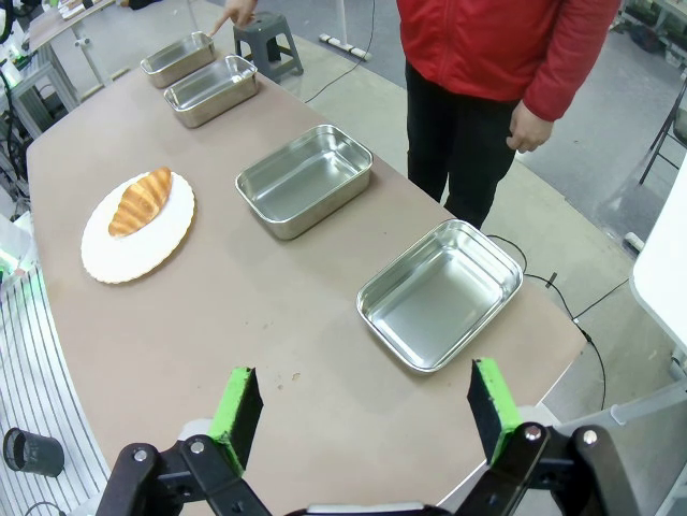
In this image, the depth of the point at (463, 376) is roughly 43.1 centimeters.
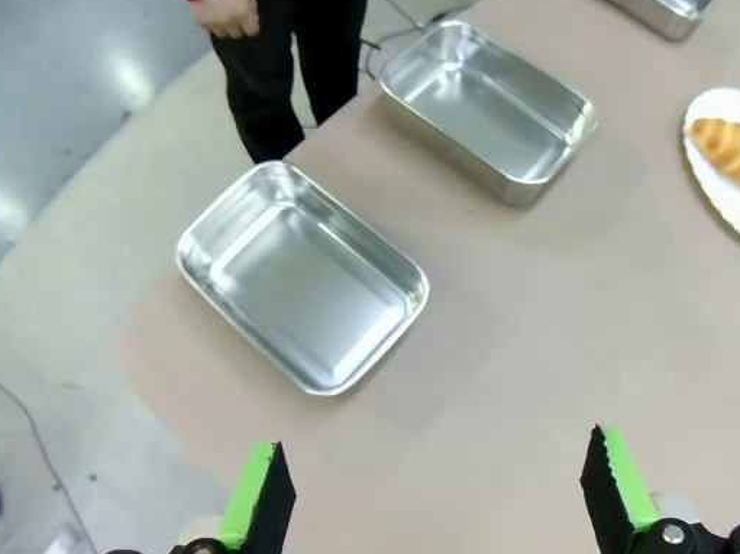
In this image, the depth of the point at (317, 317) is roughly 43.9 centimeters.
